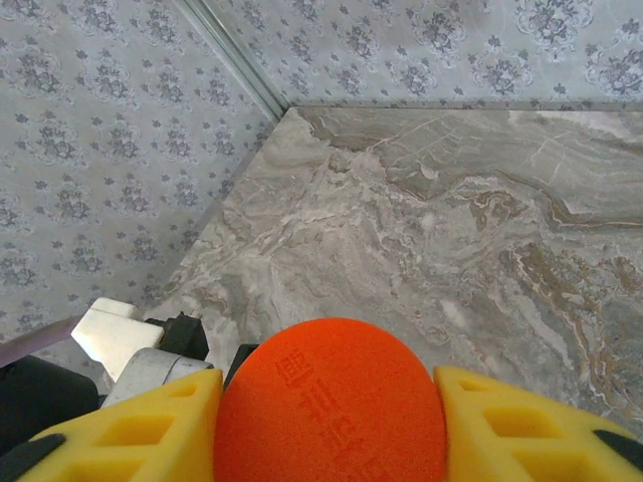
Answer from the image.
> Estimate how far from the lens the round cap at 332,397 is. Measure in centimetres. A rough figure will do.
8 cm
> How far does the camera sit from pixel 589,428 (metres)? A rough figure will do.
0.06 m
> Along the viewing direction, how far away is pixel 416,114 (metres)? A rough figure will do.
0.53 m
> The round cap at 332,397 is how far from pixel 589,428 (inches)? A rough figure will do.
2 in
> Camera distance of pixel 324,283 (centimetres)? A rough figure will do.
46 cm
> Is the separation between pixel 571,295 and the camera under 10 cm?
no
